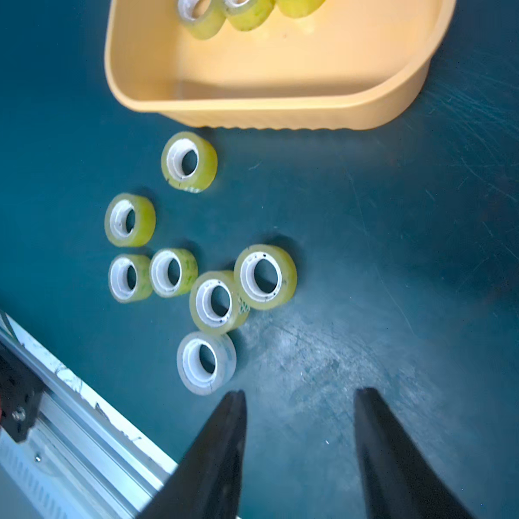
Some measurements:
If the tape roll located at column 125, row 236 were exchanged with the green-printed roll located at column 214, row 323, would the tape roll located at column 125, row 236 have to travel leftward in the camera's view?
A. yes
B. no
B

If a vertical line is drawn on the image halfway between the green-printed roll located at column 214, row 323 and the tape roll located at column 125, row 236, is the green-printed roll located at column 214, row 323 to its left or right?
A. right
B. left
A

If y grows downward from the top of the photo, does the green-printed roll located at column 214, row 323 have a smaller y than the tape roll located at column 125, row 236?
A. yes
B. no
B

